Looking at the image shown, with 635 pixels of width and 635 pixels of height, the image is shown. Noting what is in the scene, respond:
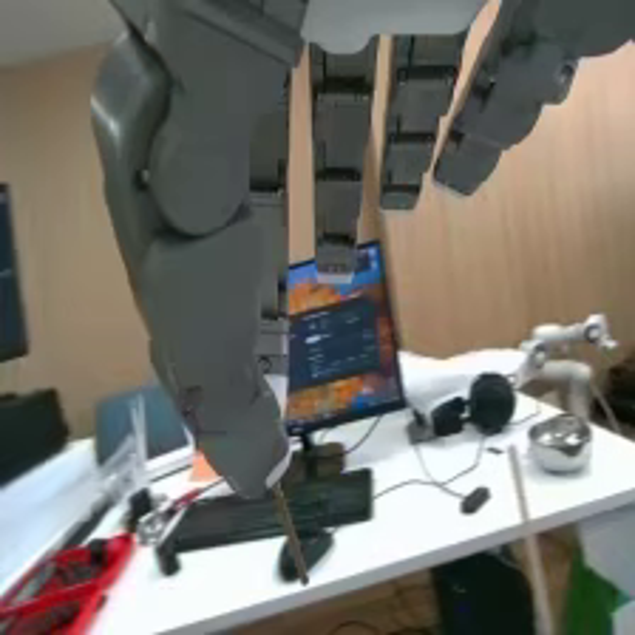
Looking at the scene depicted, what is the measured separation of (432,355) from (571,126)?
1.511 m

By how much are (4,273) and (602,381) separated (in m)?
3.215

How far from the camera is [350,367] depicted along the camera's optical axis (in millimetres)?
966

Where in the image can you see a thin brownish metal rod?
(290, 537)

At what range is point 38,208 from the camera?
2.577 m

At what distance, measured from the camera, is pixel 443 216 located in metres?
2.470

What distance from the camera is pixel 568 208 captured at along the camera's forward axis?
2.583 meters

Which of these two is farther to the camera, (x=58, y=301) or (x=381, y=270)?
(x=58, y=301)

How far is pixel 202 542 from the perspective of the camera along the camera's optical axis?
30.70 inches

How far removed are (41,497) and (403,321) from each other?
6.453 ft

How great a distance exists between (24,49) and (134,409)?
2.313 meters

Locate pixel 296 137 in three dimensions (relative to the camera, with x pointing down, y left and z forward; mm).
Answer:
(-914, 173, 2635)

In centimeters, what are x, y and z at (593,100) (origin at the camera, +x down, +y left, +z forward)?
(-109.7, -183.8, 260.0)

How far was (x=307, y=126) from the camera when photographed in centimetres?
263.6

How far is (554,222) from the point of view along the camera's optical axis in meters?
2.569

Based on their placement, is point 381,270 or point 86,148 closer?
point 381,270

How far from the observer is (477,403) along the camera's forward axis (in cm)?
92.4

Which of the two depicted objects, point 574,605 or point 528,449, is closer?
point 528,449
